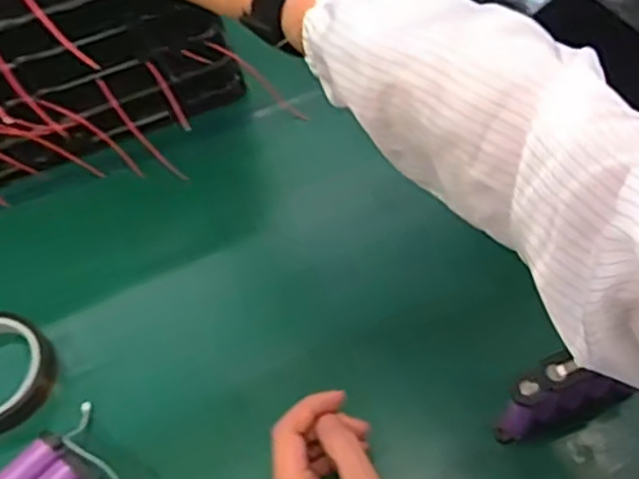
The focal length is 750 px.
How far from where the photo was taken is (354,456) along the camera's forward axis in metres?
0.463

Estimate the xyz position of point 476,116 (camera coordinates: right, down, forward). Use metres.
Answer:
(0.073, -0.057, 0.342)

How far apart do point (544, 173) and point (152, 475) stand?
0.384m

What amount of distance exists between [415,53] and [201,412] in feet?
1.142

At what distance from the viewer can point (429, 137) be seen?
36.3 centimetres

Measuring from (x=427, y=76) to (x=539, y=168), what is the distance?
0.072 m

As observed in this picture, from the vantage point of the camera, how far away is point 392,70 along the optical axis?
1.176 ft

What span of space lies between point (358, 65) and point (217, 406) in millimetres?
329

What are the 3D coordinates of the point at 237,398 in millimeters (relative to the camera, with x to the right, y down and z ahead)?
(-62, 126, 606)

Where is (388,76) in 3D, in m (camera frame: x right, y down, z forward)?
(0.034, -0.078, 0.360)

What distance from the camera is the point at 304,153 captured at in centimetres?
78.0

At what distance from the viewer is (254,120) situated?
0.783m

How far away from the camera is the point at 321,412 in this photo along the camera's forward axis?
48.9 centimetres

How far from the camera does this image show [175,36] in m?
0.664

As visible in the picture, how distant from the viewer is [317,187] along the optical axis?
2.580 ft

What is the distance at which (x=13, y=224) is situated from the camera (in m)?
0.744
